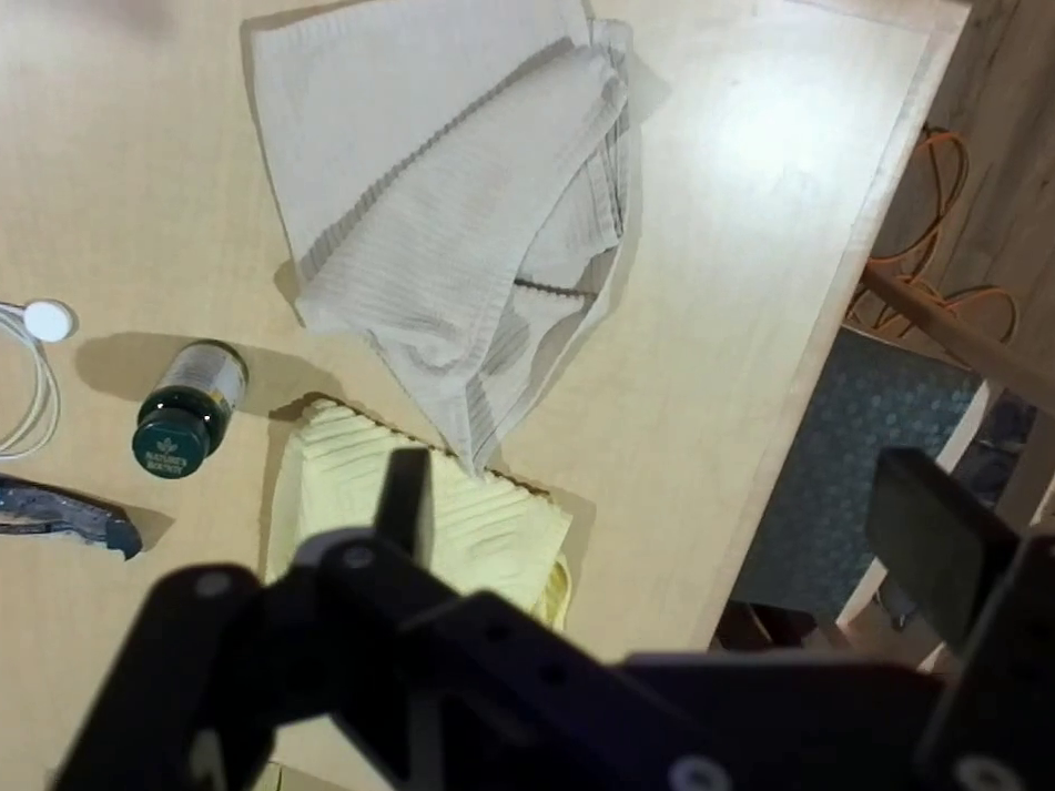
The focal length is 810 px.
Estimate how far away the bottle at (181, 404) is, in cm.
45.9
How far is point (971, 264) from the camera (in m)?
1.508
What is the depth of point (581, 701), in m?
0.081
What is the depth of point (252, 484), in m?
0.601
